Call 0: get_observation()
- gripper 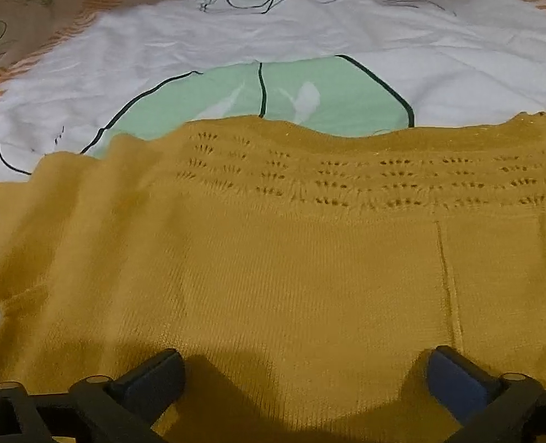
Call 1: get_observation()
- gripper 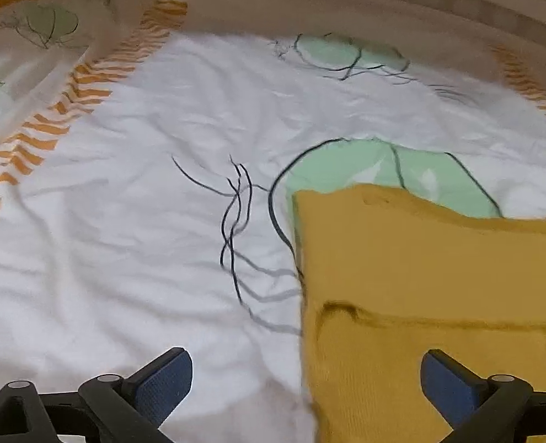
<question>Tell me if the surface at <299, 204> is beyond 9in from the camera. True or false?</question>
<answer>True</answer>
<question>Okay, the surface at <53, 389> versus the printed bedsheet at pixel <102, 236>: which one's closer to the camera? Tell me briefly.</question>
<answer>Should be the surface at <53, 389>.</answer>
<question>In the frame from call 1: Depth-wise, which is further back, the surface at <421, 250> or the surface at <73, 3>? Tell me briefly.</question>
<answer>Looks like the surface at <73, 3>.</answer>
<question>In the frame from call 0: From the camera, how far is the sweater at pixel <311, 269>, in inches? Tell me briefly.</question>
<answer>The sweater at pixel <311, 269> sits about 5.9in away.</answer>
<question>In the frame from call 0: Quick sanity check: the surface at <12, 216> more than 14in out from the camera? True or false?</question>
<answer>False</answer>
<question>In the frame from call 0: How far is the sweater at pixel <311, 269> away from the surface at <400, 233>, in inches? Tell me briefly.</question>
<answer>Approximately 1.5in.</answer>
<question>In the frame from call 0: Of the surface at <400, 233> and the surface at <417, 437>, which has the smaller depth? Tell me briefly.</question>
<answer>Closer: the surface at <417, 437></answer>
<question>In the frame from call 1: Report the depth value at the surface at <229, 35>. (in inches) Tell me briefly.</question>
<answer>I'd estimate 29.1in.</answer>
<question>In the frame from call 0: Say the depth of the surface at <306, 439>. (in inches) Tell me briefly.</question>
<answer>4.1in.</answer>
